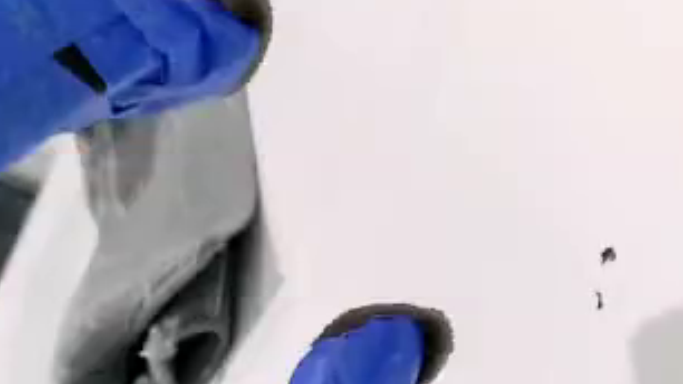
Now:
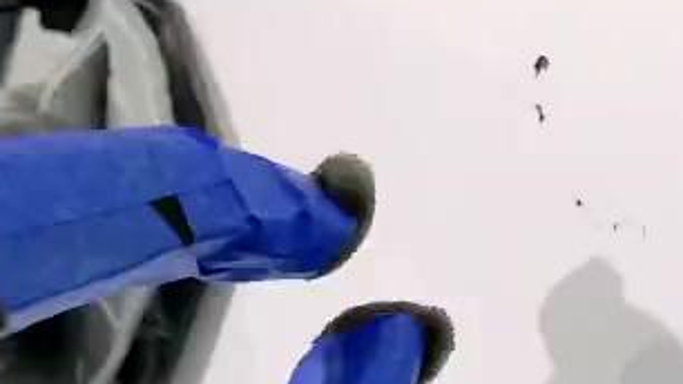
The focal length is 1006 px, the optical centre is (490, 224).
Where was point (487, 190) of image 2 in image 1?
[571, 382]
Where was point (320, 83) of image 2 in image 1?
[421, 214]
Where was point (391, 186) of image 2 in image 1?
[474, 340]
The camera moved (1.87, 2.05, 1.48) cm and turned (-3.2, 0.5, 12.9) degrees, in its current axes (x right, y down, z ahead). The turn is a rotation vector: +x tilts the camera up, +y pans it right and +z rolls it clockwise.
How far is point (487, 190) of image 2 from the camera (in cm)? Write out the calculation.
Same point in image 1: (571, 382)
Lens distortion: small
Corrected for the turn = (571, 382) rotated by (3.2, -0.5, -12.9) degrees = (588, 304)
Shift in y = 304 - 190 = 114 px
Pixels from centre = 304 - 224 = 80 px
Depth = (focal length · move down - pixels from centre · move ahead) / shift = (1006 · 2.05 - 80 · 1.48) / 114 = (2062.3 - 118.4) / 114 = 1943.9 / 114 = 17.1 cm
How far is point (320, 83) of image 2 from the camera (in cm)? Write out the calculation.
Same point in image 1: (421, 214)
Lens distortion: small
Corrected for the turn = (421, 214) rotated by (3.2, -0.5, -12.9) degrees = (405, 175)
Shift in y = 175 - 83 = 92 px
Pixels from centre = 175 - 224 = -49 px
Depth = (focal length · move down - pixels from centre · move ahead) / shift = (1006 · 2.05 - (-49) · 1.48) / 92 = (2062.3 - (-72.52)) / 92 = 2134.82 / 92 = 23.2 cm
